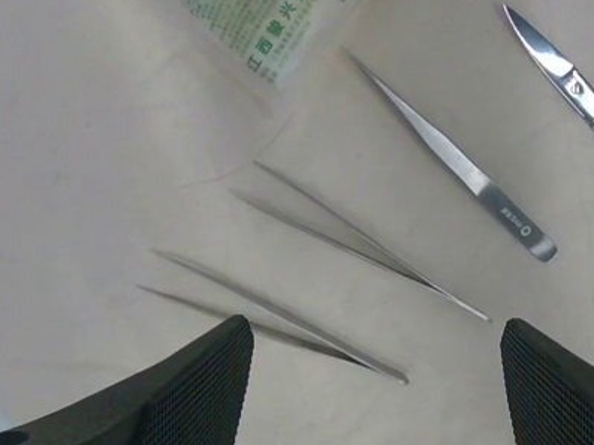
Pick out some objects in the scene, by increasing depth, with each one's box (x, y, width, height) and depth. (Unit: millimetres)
1. metal tweezers: [233, 162, 258, 160], 267 mm
2. metal tweezers: [139, 250, 271, 135], 277 mm

